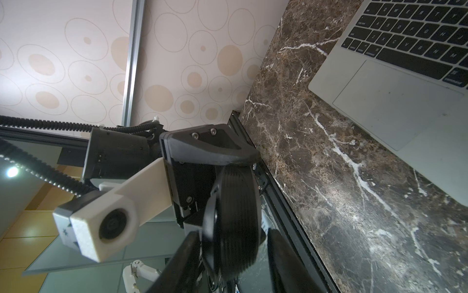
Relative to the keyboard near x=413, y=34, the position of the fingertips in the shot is lower.
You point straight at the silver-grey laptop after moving 24 centimeters right and 6 centimeters up.
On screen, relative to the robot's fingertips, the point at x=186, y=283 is lower.
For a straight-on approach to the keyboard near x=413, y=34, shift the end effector 26 centimeters right and 12 centimeters up.
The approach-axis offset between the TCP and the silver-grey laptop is 21 centimeters.
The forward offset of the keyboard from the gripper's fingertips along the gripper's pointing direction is 22 centimeters.
